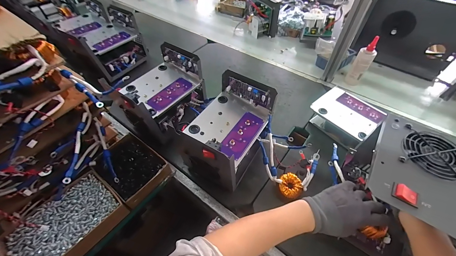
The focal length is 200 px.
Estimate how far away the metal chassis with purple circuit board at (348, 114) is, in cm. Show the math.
Opposite edges: (319, 97), (369, 135)
True span ≈ 19.5 cm
Span in the image = √((369 - 319)² + (135 - 97)²) = 63 px
Depth = focal length × true span / span in the image = 200 × 19.5 / 63 = 61.9 cm
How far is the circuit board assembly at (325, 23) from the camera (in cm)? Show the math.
Opposite edges: (303, 17), (341, 17)
True span ≈ 17.4 cm
Span in the image = 341 - 303 = 38 px
Depth = focal length × true span / span in the image = 200 × 17.4 / 38 = 91.6 cm
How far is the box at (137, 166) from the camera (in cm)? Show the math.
Opposite edges: (111, 145), (152, 190)
True span ≈ 16.2 cm
Span in the image = √((152 - 111)² + (190 - 145)²) = 61 px
Depth = focal length × true span / span in the image = 200 × 16.2 / 61 = 53.1 cm
